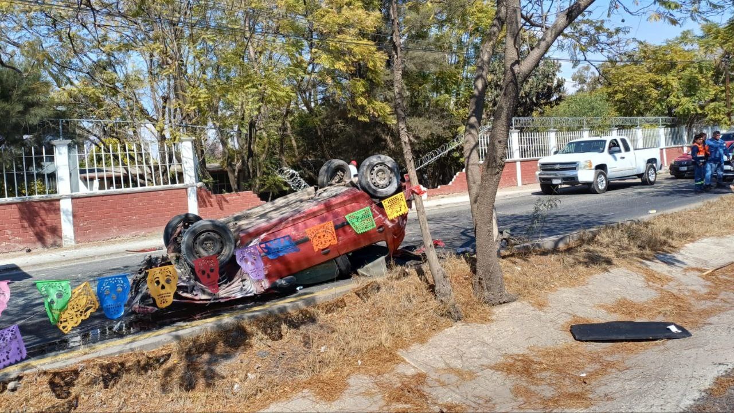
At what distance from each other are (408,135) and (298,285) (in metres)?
2.39

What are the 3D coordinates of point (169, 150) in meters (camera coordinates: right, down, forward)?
(-6.13, -1.73, 16.77)

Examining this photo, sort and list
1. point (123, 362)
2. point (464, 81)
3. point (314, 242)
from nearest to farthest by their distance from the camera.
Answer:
point (123, 362)
point (314, 242)
point (464, 81)

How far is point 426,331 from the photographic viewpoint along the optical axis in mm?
5461

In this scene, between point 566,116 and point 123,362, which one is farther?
point 566,116

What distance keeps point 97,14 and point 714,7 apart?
1486cm

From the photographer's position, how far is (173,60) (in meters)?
17.5

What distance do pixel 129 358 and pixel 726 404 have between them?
15.2 feet

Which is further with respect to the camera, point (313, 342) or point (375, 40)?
point (375, 40)

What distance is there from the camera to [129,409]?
3932 millimetres

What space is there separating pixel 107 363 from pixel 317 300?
2.22 meters

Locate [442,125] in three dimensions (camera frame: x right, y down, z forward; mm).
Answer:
(3190, -3432, 22859)

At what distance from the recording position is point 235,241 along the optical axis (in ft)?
20.2

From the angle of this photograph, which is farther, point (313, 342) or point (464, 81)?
point (464, 81)

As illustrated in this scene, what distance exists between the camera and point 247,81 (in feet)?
54.6

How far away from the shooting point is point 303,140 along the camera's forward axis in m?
23.7

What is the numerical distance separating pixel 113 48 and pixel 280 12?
5.58m

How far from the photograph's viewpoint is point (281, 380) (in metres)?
4.41

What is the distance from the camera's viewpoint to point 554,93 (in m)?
30.4

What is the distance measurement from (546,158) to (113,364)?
57.7 ft

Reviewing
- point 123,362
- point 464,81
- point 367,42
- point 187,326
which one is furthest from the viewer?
point 464,81

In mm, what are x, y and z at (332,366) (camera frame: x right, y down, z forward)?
(-296, 1389, 4684)

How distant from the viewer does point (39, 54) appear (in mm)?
14484
